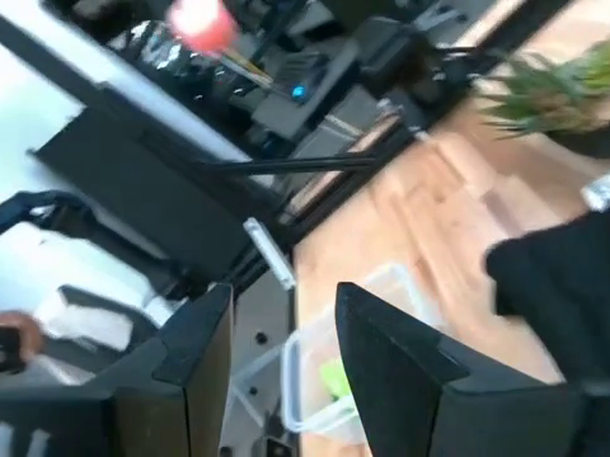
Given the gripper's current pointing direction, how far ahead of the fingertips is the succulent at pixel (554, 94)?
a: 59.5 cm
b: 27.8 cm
b
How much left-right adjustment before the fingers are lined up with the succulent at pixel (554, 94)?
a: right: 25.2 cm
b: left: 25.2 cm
a
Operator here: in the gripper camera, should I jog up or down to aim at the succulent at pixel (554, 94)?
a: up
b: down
a
